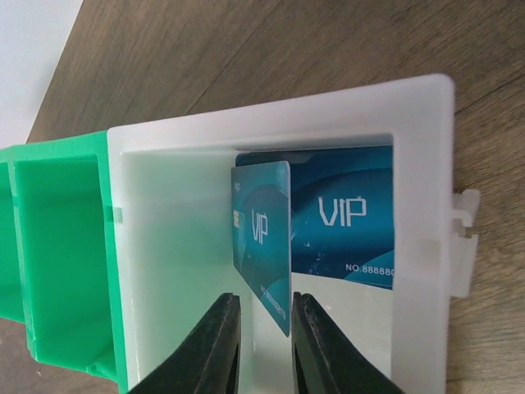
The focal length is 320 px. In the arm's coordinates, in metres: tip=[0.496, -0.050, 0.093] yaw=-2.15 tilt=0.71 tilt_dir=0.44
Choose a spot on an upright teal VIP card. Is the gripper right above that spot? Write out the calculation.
Upright teal VIP card: pixel (262, 238)
Spot straight below the gripper: (289, 298)
Error right in the picture ≈ -0.021 m
Error up in the picture ≈ 0.015 m
Picture right, in the arm's axes = (cos(yaw), sin(yaw)) = (cos(-2.15), sin(-2.15)) = (-0.547, -0.837)
Picture up, in the arm's axes = (-sin(yaw), cos(yaw)) = (0.837, -0.547)
Move = error right × picture right + error up × picture up = -0.021 × (-0.547, -0.837) + 0.015 × (0.837, -0.547) = (0.024, 0.009) m
Target = tip + move = (0.496, -0.050) + (0.024, 0.009) = (0.520, -0.041) m
Length of the move = √(0.024² + 0.009²) = 0.026 m
Lined up (within 0.02 m)? 0.026 ≥ 0.02, so no
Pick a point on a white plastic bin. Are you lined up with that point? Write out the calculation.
White plastic bin: pixel (173, 247)
Spot straight below the gripper: (289, 298)
Error right in the picture ≈ -0.065 m
Error up in the picture ≈ 0.006 m
Picture right, in the arm's axes = (cos(yaw), sin(yaw)) = (cos(-2.15), sin(-2.15)) = (-0.547, -0.837)
Picture up, in the arm's axes = (-sin(yaw), cos(yaw)) = (0.837, -0.547)
Move = error right × picture right + error up × picture up = -0.065 × (-0.547, -0.837) + 0.006 × (0.837, -0.547) = (0.041, 0.051) m
Target = tip + move = (0.496, -0.050) + (0.041, 0.051) = (0.537, 0.001) m
Length of the move = √(0.041² + 0.051²) = 0.065 m
Lined up (within 0.02 m)? 0.065 ≥ 0.02, so no
